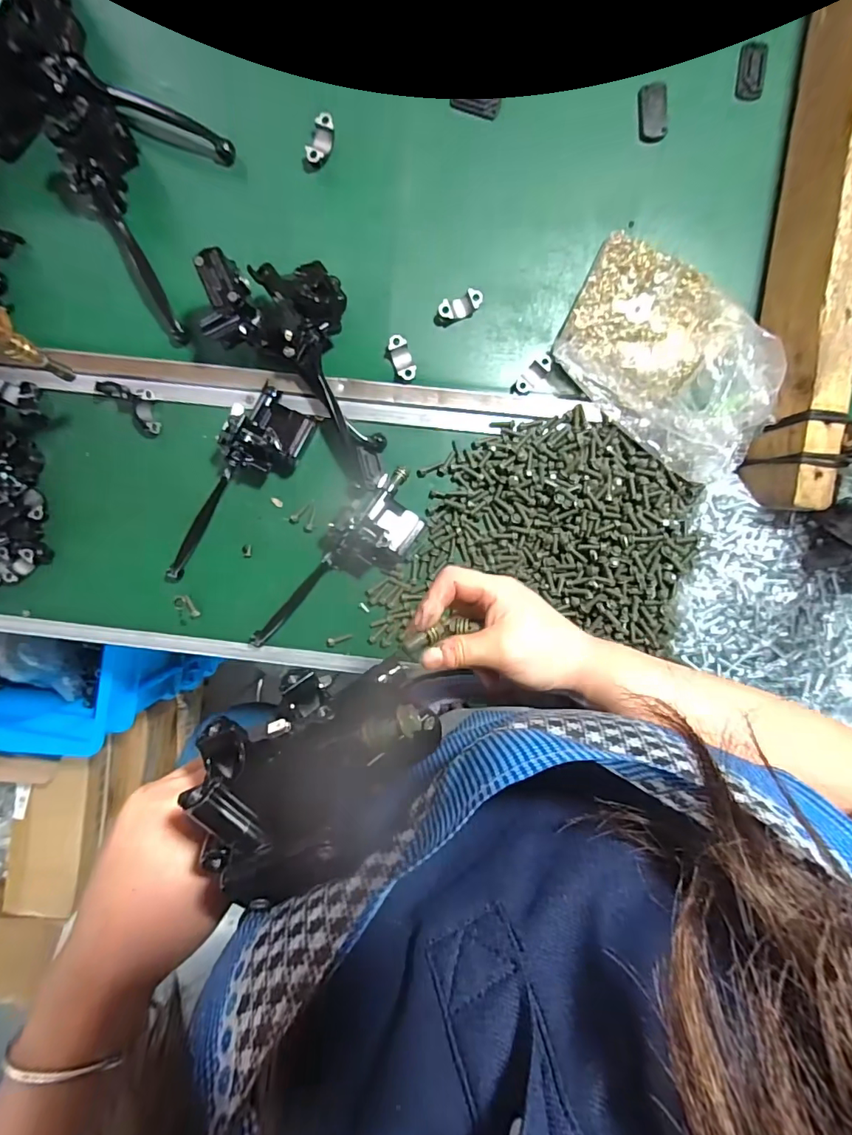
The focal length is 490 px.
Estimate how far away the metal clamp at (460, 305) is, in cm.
48.2
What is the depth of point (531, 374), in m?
0.48
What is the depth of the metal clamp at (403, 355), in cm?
48.6
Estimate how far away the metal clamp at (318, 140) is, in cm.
47.1
